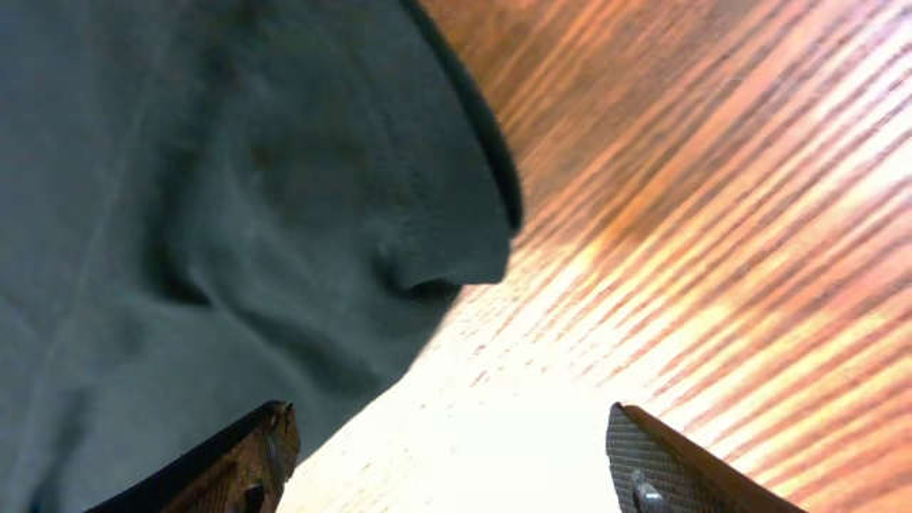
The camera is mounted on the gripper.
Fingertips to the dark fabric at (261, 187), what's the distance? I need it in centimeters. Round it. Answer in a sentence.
From the fingertips, the distance to the dark fabric comes to 8 cm.
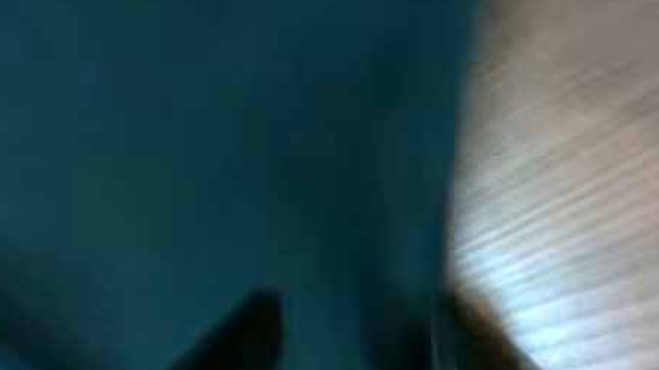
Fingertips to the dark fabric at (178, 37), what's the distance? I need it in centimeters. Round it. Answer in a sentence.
From the fingertips, the distance to the dark fabric at (178, 37) comes to 12 cm.
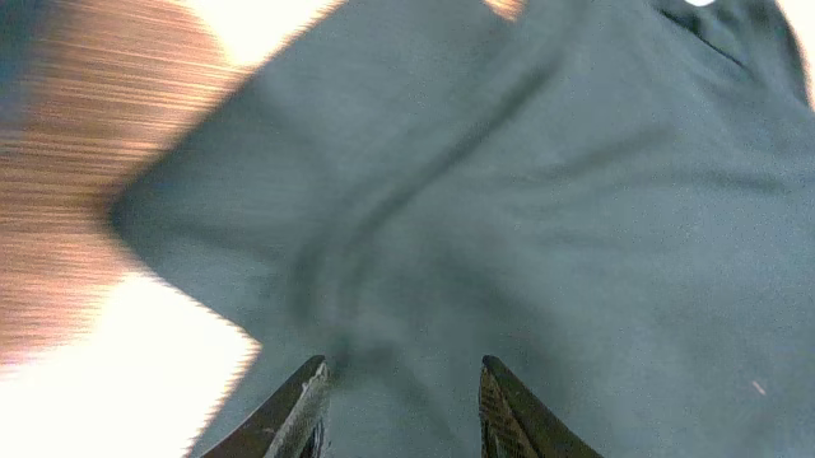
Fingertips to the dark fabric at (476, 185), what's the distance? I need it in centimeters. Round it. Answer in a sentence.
From the fingertips, the distance to the dark fabric at (476, 185) comes to 12 cm.
